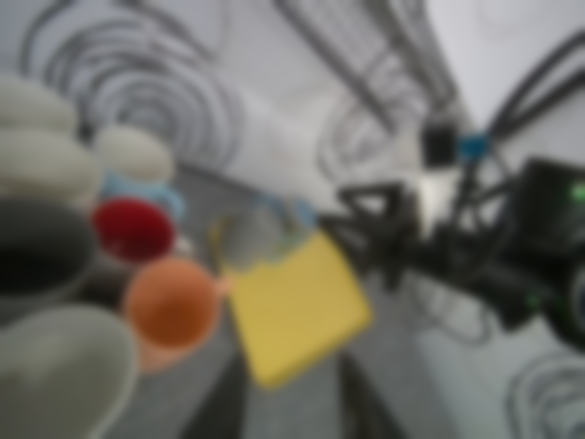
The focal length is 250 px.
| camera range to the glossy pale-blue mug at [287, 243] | 44 centimetres. |
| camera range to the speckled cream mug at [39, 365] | 21 centimetres. |
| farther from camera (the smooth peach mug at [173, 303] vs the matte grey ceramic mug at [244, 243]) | The matte grey ceramic mug. |
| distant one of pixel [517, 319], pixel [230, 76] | Pixel [230, 76]. |
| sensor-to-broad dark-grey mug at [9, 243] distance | 20 centimetres. |
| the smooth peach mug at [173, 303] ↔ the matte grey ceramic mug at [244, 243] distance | 12 centimetres. |
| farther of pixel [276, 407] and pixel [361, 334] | Pixel [361, 334]. |
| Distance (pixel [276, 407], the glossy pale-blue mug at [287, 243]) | 23 centimetres. |
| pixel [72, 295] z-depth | 19 centimetres. |
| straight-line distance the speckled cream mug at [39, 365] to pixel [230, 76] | 42 centimetres. |
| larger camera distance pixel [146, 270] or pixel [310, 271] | Pixel [310, 271]. |
